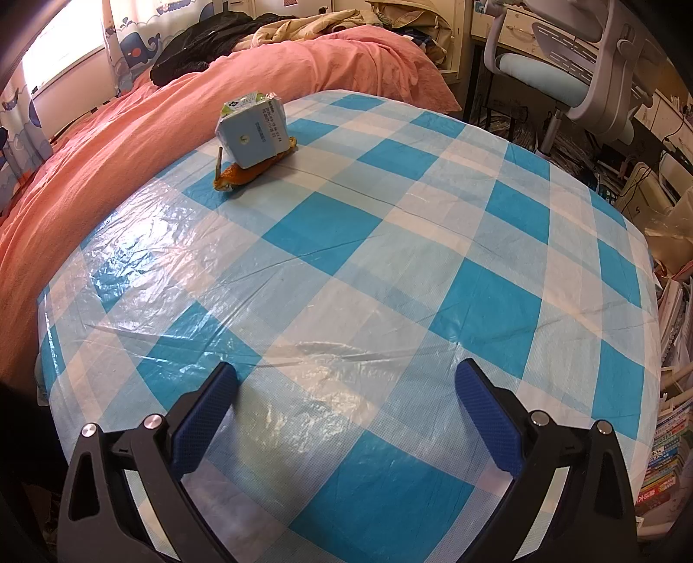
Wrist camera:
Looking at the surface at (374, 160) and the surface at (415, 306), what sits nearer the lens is the surface at (415, 306).
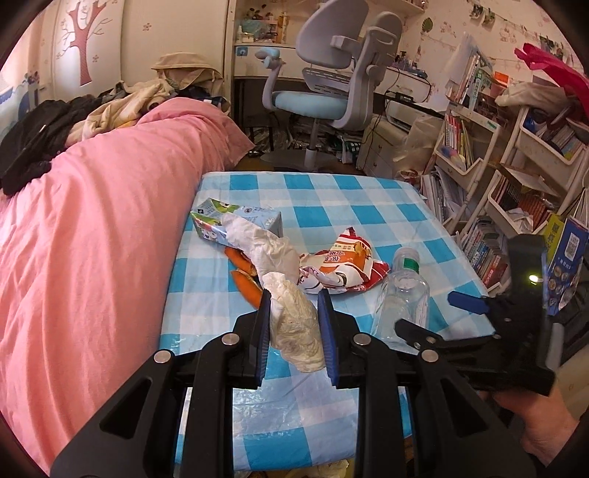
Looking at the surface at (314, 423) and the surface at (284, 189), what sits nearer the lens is the surface at (314, 423).
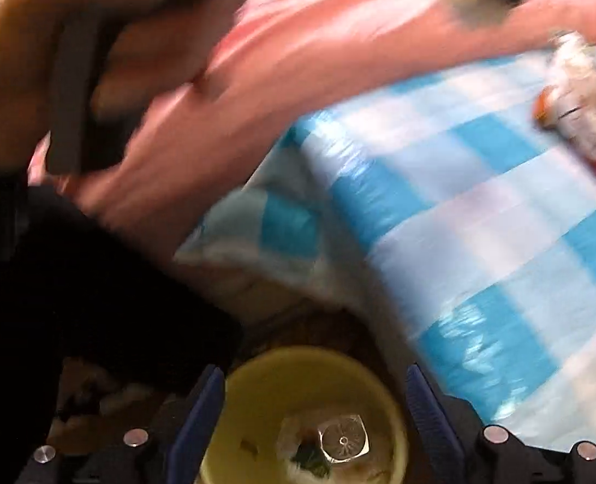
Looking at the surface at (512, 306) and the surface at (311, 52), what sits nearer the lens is the surface at (512, 306).
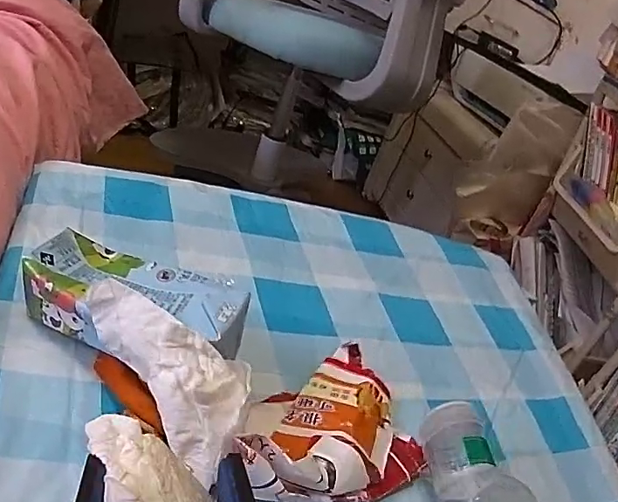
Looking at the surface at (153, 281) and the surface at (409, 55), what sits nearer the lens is the surface at (153, 281).
